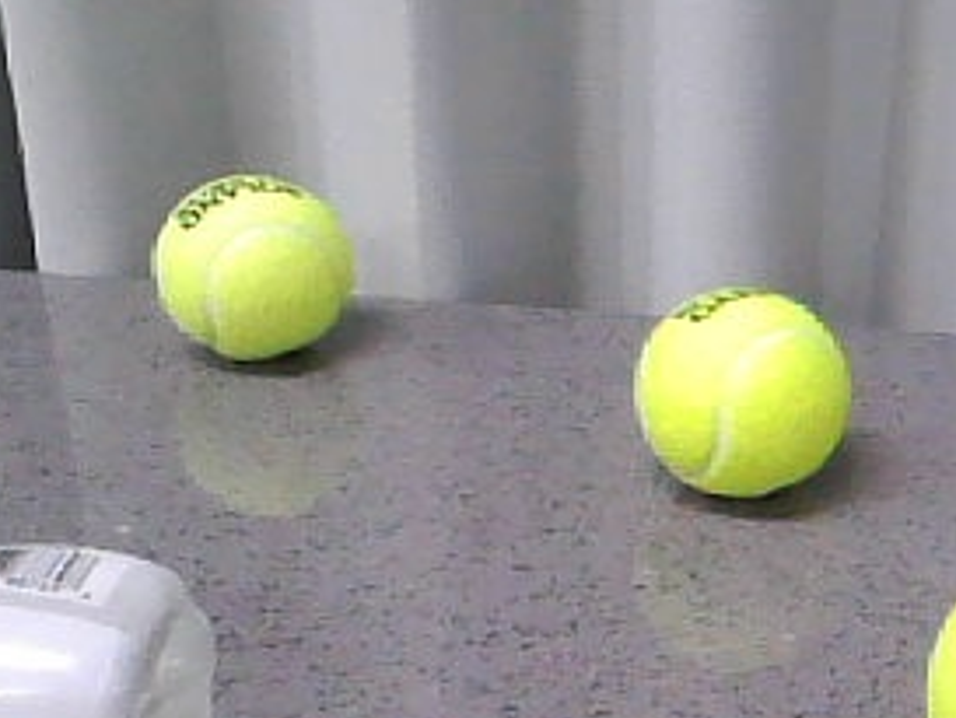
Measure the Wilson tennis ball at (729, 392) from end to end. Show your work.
Physical size: about 6.7 cm
Endpoints: (635, 392), (849, 392)
Size in pixels = 849 - 635 = 214 px
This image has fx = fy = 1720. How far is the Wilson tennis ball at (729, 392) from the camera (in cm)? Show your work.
Depth = focal length * physical size / size in pixels = 1720 * 6.7 / 214 = 53.9 cm
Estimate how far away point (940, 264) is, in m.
0.708
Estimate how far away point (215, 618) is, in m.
0.483
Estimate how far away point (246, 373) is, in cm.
63.7
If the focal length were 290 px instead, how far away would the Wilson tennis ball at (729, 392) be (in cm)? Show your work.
Depth = focal length * physical size / size in pixels = 290 * 6.7 / 214 = 9.1 cm
